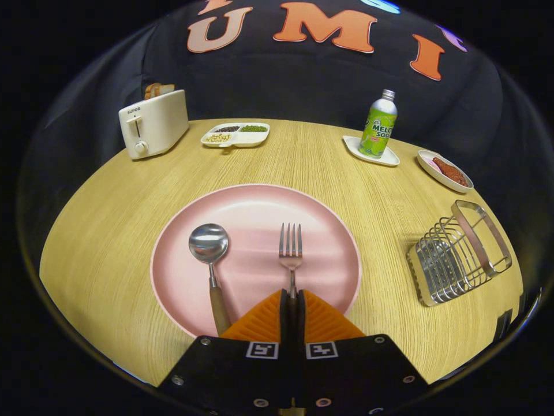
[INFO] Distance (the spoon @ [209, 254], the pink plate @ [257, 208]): 8.8 cm
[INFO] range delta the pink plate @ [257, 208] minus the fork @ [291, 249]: 5.0 cm
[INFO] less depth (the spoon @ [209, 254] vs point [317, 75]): the spoon @ [209, 254]
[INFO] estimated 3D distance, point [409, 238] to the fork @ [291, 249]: 16.6 cm
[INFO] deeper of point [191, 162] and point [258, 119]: point [258, 119]
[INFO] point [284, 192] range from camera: 23.0 cm
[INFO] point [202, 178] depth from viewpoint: 29.0 cm
